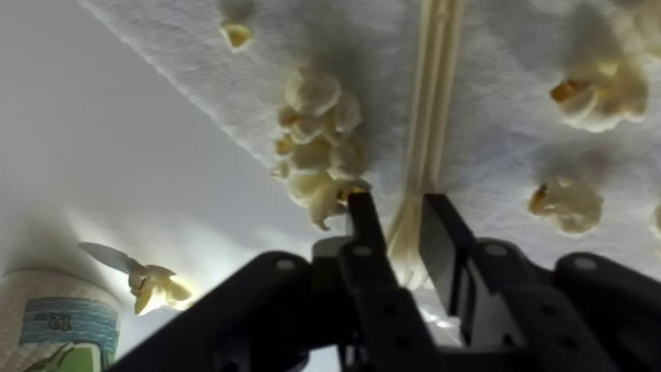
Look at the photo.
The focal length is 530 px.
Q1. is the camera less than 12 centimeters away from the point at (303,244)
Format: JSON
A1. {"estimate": false}

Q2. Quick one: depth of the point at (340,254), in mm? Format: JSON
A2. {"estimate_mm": 127}

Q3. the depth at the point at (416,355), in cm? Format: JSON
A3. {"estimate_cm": 8.6}

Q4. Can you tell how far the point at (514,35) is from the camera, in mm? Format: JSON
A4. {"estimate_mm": 130}

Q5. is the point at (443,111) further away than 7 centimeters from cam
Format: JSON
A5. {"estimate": true}

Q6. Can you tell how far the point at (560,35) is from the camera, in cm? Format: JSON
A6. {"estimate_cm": 13.0}

